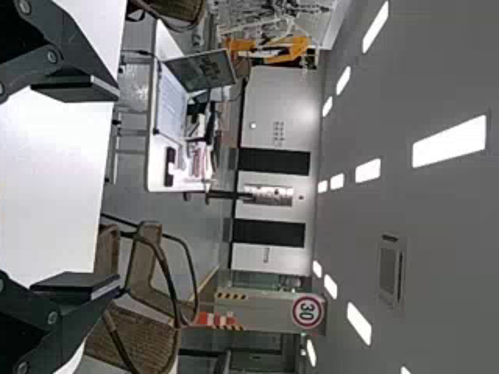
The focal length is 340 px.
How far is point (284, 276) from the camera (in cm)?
980.6
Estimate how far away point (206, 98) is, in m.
1.541
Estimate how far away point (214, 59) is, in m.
1.229
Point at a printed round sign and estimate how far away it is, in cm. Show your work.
Position in the image: (306, 309)
Opposite edges: (307, 296), (307, 328)
Size in the image = 328 - 296 = 32 px
Real size ≈ 42.8 cm
Distance from the camera = focal length * real size / size in the image = 340 * 42.8 / 32 = 454.7 cm
